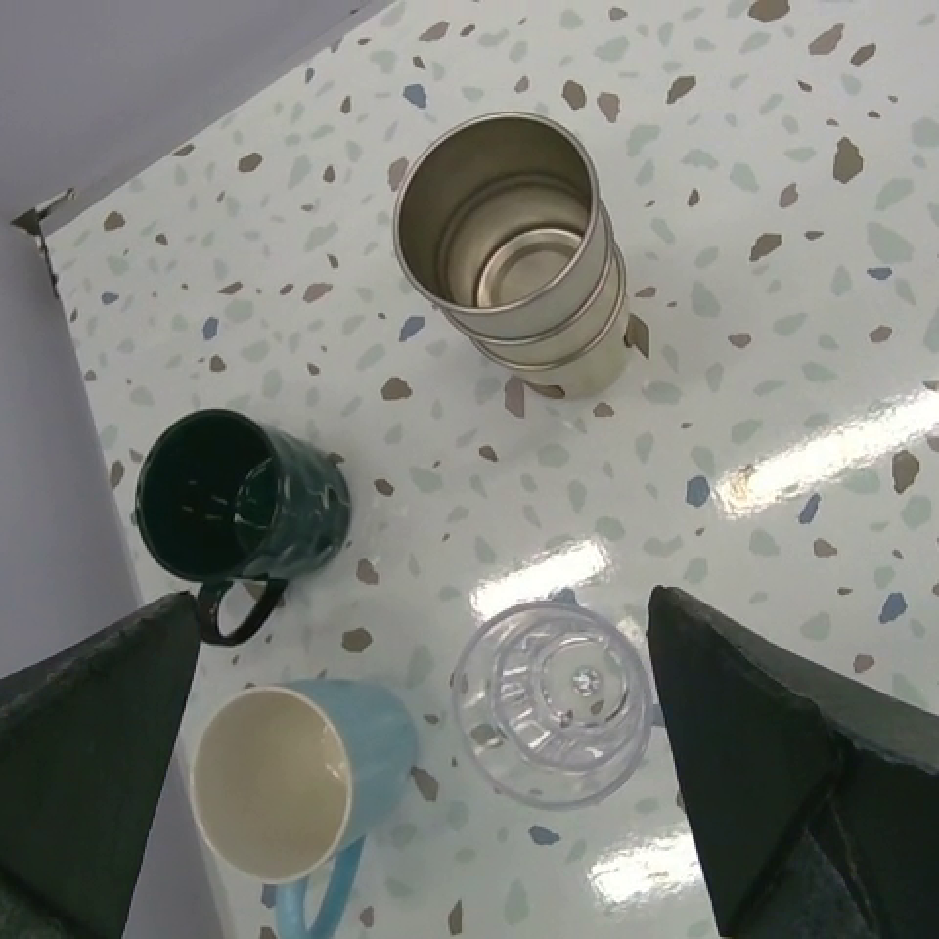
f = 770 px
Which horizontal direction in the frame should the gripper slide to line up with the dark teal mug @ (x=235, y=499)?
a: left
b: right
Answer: a
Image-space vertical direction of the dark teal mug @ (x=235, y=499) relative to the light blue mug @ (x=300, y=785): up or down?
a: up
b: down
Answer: a
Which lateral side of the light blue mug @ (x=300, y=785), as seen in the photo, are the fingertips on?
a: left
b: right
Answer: b
